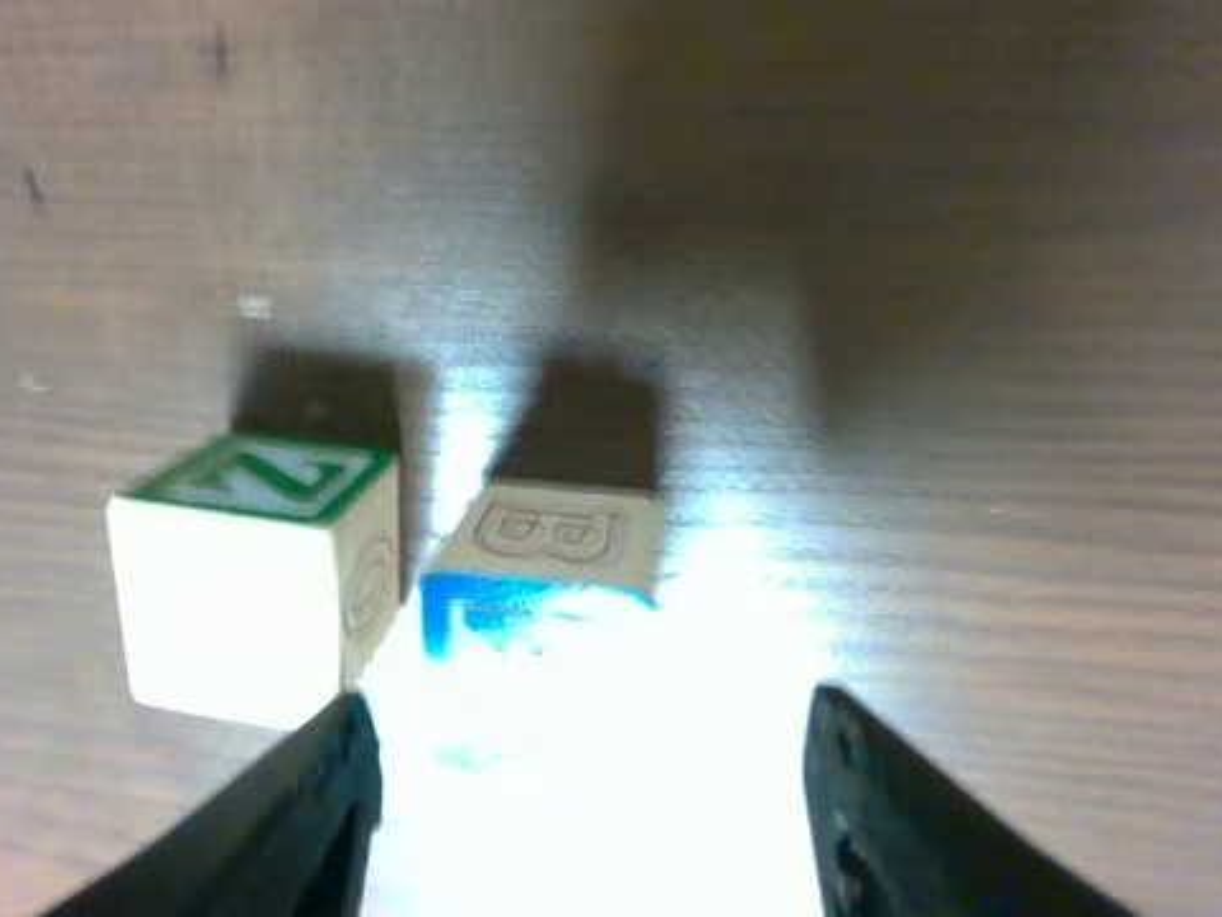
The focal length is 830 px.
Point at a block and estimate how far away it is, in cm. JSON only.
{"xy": [253, 536], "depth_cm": 10.4}
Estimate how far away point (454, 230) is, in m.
0.116
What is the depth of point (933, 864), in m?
0.061
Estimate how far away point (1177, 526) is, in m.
0.115
